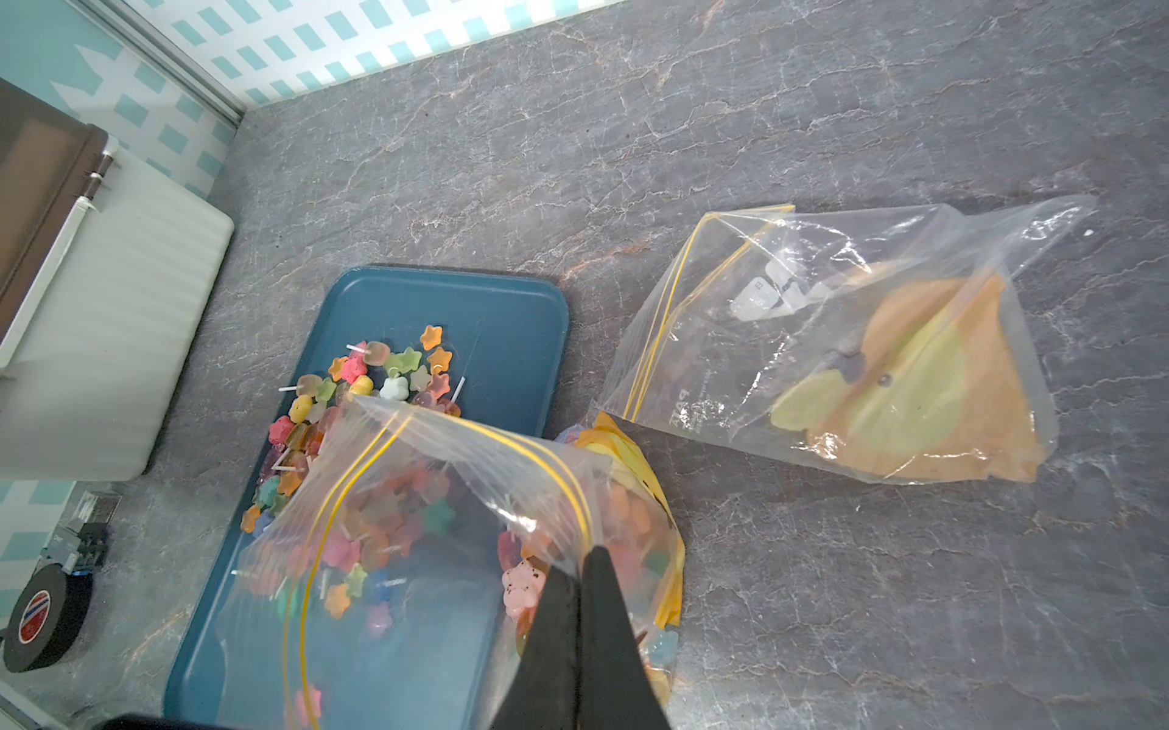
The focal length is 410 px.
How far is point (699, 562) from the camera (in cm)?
24.3
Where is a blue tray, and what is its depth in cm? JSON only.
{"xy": [501, 317], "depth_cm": 34.5}
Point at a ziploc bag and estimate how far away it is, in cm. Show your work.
Location: (825, 340)
Opposite edges: (846, 211), (849, 474)
Apparent span = √((849 − 846)² + (474 − 211)²) = 263 px
True span ≈ 16.0 cm
Depth = focal length × true span ÷ apparent span = 410 × 16.0 ÷ 263 = 24.9 cm
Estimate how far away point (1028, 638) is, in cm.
19.0
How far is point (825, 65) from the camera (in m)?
0.324
